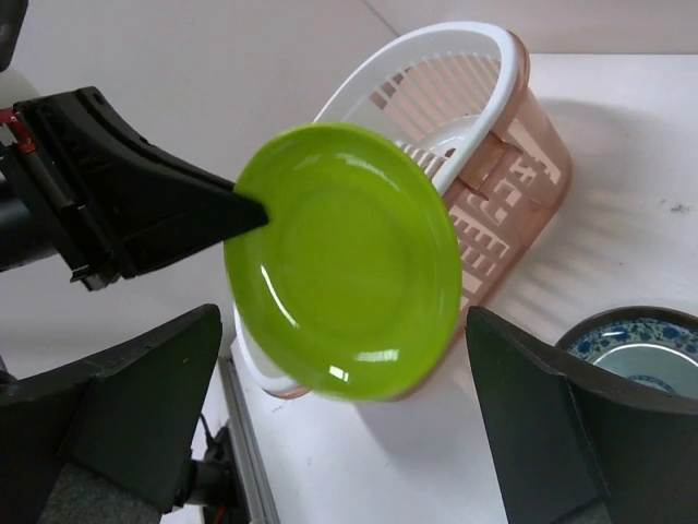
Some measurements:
### which of the lime green plate at (x=344, y=274) and the pale pink dish rack at (x=513, y=143) does the camera see from farther away
pale pink dish rack

### Along the optical axis, what's the offset from the spot at pixel (x=574, y=216) to the spot at pixel (x=72, y=347), in cm? Digits only.
36.4

### Let me know the depth of the blue-patterned plate at (x=644, y=349). I need it in cm. Digits only.
32.6

### Tell me if the spot at pixel (x=629, y=312) is farther away than the spot at pixel (x=164, y=103). Answer yes or no.
no

### Judge whether the spot at pixel (x=389, y=350) lies more than 10 cm away from the camera. Answer yes or no.
yes

### Distance of the pale pink dish rack at (x=513, y=143) relative to the lime green plate at (x=344, y=274), in cm? Digits only.
19.1

